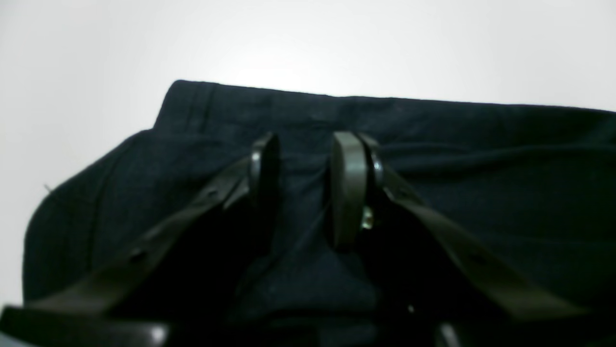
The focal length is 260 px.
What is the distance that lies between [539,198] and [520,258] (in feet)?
0.10

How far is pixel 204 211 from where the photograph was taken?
7.8cm

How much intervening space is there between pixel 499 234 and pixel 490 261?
0.08 meters

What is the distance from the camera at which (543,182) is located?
0.424ft

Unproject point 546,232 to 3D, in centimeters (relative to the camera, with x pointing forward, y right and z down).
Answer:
(12.4, 11.2, 2.7)

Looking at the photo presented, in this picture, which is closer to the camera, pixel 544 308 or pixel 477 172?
pixel 544 308

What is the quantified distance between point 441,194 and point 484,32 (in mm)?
115

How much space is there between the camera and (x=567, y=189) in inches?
5.04

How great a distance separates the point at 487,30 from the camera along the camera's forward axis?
0.538 ft

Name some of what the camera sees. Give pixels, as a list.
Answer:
- T-shirt [481, 159]

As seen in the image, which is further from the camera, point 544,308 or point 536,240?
point 536,240

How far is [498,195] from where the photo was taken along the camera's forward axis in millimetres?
128

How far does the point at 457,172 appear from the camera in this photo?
0.13 meters

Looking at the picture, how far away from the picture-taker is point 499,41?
6.36 inches

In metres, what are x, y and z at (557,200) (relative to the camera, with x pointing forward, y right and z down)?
(0.127, 0.120, 0.012)

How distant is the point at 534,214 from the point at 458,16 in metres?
0.13

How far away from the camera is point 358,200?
9.0 cm
